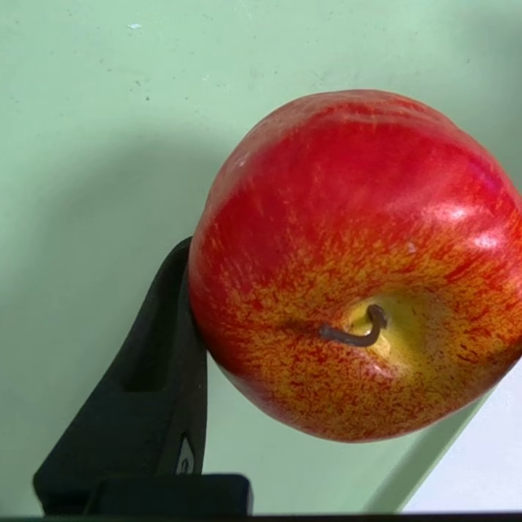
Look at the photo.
**Question:** How far from the camera would you say the green tray at (57, 117) is, in centimetres? Number only.
**Answer:** 16.6

**Question:** Check whether the width of the red apple at (367, 213) is under 10 cm. Answer yes or no.
**Answer:** yes

**Question:** Give me the range from the camera to the red apple at (367, 213). Use centimetres. Number only.
**Answer:** 7.5

